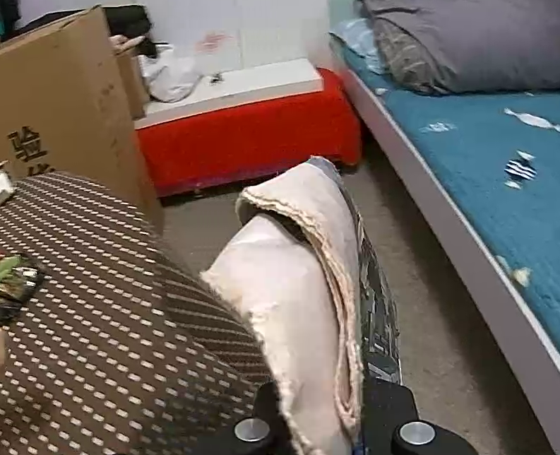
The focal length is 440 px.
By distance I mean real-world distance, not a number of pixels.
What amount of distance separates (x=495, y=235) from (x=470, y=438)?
0.461 meters

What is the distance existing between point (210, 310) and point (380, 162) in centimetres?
142.6

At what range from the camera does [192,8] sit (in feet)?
5.057

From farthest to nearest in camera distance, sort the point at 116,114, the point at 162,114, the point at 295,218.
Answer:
the point at 162,114 → the point at 116,114 → the point at 295,218

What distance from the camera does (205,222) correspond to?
156.7 cm

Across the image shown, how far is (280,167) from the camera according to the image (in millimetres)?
1620

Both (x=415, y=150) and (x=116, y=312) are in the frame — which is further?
(x=415, y=150)

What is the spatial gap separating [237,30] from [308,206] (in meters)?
1.721

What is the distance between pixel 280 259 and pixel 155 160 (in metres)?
1.521

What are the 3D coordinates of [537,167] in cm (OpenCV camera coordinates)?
(55.8, -13.6, 82.8)

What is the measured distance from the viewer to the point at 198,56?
166.6cm

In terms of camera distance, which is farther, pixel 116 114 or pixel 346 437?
pixel 116 114

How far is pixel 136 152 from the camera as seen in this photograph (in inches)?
54.79

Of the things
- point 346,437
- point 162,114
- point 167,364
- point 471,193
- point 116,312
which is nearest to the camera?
point 346,437

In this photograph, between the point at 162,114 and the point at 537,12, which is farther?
the point at 162,114

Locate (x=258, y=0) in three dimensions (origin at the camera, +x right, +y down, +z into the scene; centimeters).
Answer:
(-10.6, -89.2, 155.6)

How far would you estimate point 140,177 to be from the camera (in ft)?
4.622

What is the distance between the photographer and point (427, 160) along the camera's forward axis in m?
0.936

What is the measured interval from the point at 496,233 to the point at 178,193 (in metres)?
1.215

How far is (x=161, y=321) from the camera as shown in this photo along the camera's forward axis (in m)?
0.283

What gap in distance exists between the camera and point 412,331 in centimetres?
106.2

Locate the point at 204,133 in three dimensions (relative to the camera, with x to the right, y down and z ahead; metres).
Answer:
(-0.268, -0.328, 1.492)

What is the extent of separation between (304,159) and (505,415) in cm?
111.4
